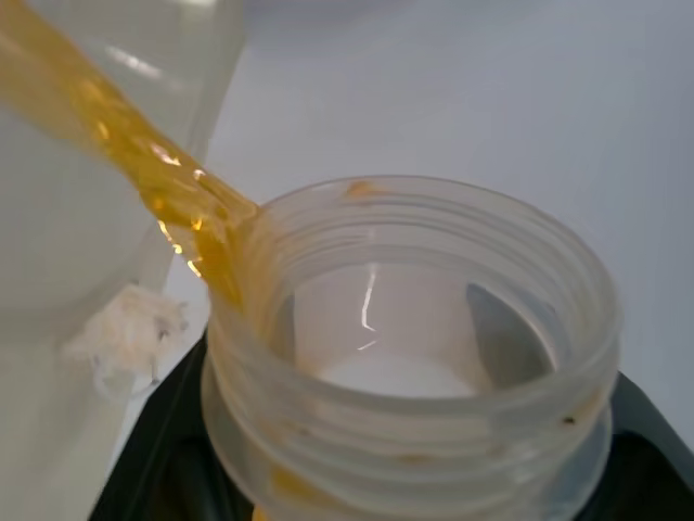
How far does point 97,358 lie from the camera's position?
442mm
